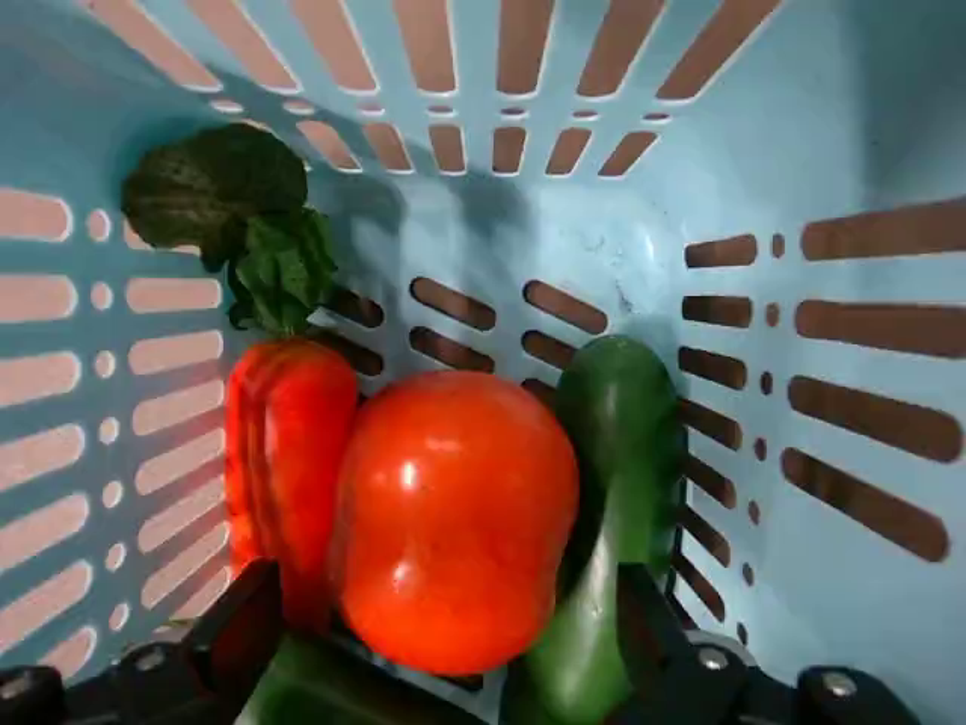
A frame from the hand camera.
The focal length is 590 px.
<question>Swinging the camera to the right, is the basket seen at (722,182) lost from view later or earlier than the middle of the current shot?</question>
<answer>Later.</answer>
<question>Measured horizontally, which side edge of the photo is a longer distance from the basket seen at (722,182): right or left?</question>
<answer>Left.</answer>
